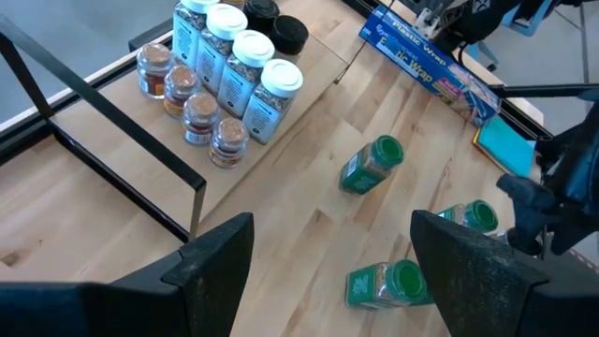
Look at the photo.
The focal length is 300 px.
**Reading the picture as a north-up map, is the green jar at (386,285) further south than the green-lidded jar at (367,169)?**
Yes.

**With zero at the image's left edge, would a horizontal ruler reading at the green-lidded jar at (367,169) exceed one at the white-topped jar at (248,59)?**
Yes.

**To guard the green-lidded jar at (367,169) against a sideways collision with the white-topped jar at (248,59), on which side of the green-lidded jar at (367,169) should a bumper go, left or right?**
Left.

